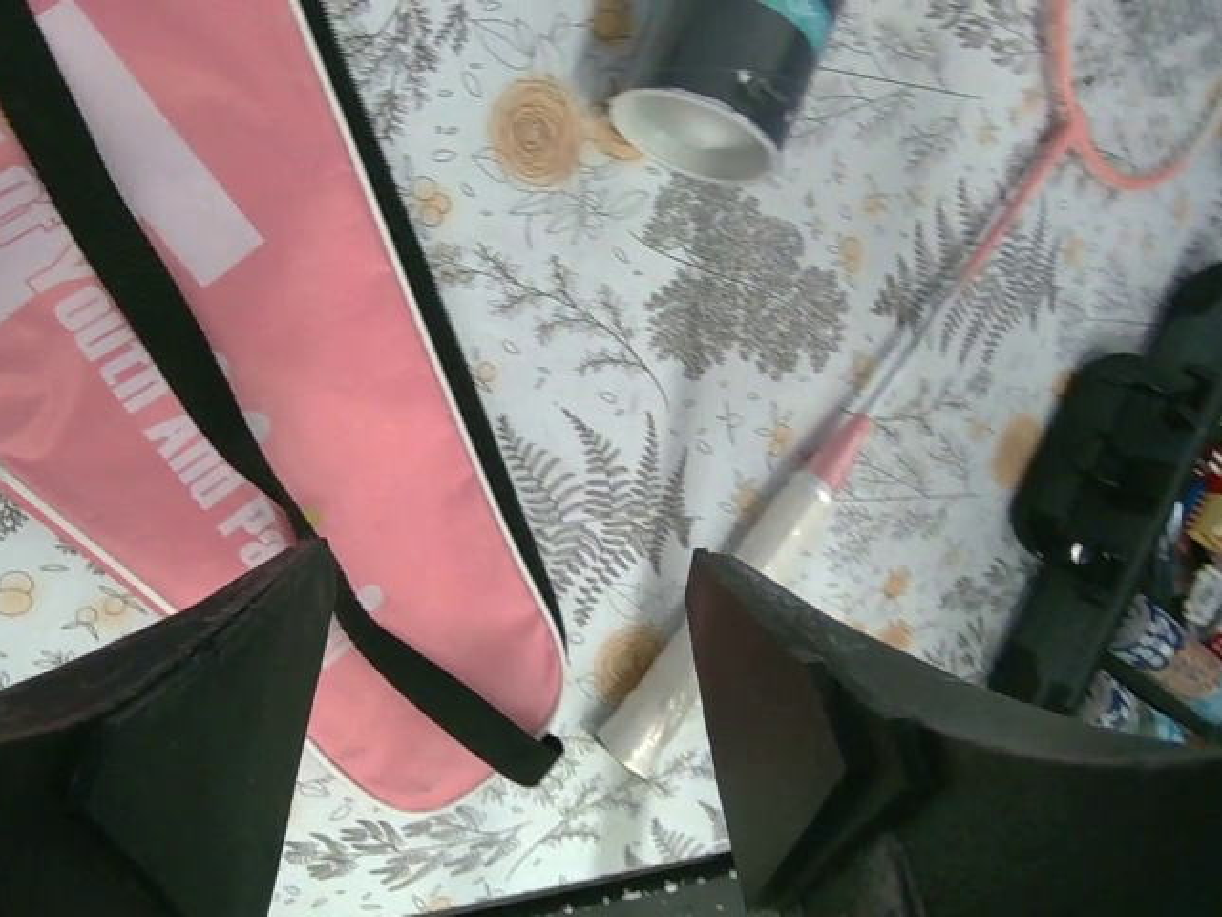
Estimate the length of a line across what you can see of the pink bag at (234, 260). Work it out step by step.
Real size ≈ 16.3 cm
Edge pixels: (31, 505), (357, 113)
Size in pixels = √((357 - 31)² + (505 - 113)²) = 510 px
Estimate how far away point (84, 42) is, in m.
0.23
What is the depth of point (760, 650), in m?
0.10
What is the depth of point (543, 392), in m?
0.34
